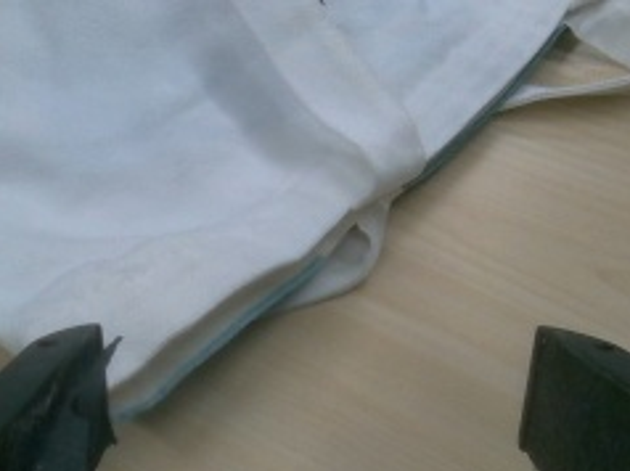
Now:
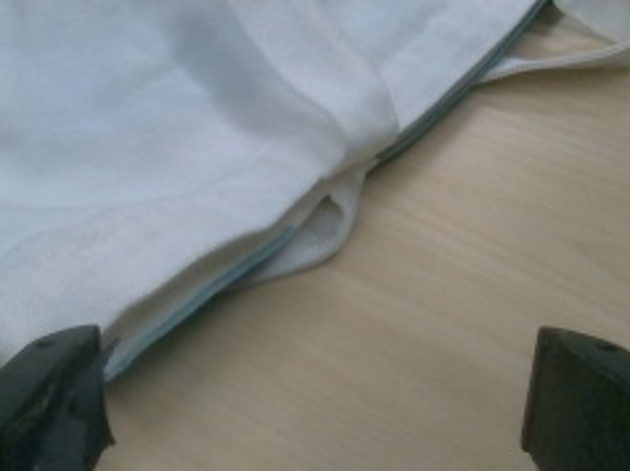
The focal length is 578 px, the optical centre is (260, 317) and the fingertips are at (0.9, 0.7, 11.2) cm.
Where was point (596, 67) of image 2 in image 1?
[615, 94]
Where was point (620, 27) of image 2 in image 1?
out of view
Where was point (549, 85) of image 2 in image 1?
[568, 112]
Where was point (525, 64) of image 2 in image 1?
[544, 92]
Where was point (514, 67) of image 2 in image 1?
[534, 95]
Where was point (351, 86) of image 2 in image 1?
[378, 119]
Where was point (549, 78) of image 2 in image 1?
[568, 104]
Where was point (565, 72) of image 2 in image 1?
[583, 99]
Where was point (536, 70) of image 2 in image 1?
[555, 97]
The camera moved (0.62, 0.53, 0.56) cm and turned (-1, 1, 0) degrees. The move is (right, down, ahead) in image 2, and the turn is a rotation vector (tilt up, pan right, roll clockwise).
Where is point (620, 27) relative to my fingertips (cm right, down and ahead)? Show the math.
Match in image 1: out of view, so can't triangulate
Depth by eye ≈ 26.5 cm
Right of the camera ≈ 16.7 cm
Down from the camera ≈ -13.4 cm
From the fingertips = (right, down, depth) − fingertips = (16.7, -13.4, 26.5) − (0.9, 0.7, 11.2) = (15.8, -14.1, 15.3) cm
Between the fingers? no
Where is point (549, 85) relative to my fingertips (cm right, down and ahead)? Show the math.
Match in image 1: (568, 112)
Lens distortion: small
Without the rotation = (568, 112) rotated by (1, -1, 0) degrees = (557, 102)
Shift in y = 102 − 85 = 17 px
Pixels from centre = 102 − 317 = -215 px
Depth = (focal length × move down − pixels from centre × move ahead) ÷ shift = (578 × 0.53 − (-215) × 0.56) ÷ 17 = (306.34 − (-120.4)) ÷ 17 = 426.74 ÷ 17 = 25.1 cm
Right of the camera = (x − centre x) × depth ÷ focal length = (549 − 260) × 25.1 ÷ 578 = 12.6 cm
Down from the camera = (y − centre y) × depth ÷ focal length = (85 − 317) × 25.1 ÷ 578 = -10.1 cm
From the fingertips = (right, down, depth) − fingertips = (12.6, -10.1, 25.1) − (0.9, 0.7, 11.2) = (11.7, -10.8, 13.9) cm
Between the fingers? no
